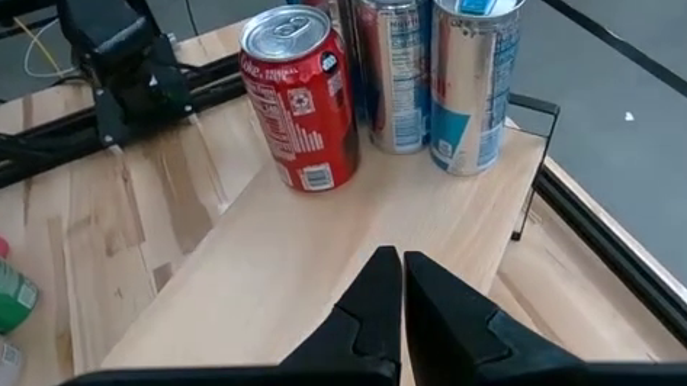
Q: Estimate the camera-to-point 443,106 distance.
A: 306mm
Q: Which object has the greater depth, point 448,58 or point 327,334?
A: point 448,58
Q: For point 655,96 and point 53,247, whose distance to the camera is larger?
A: point 655,96
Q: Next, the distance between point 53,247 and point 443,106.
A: 481mm
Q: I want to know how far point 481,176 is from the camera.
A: 348mm
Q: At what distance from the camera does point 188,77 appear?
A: 684mm
